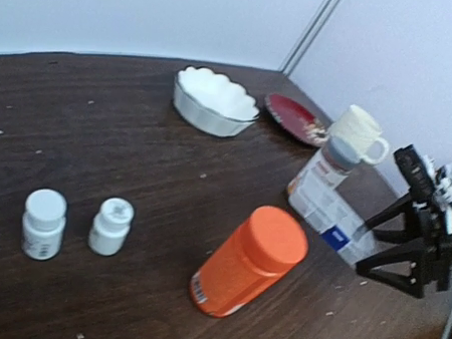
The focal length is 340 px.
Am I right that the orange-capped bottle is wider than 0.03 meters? yes
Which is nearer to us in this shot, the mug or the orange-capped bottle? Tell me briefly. Going with the orange-capped bottle.
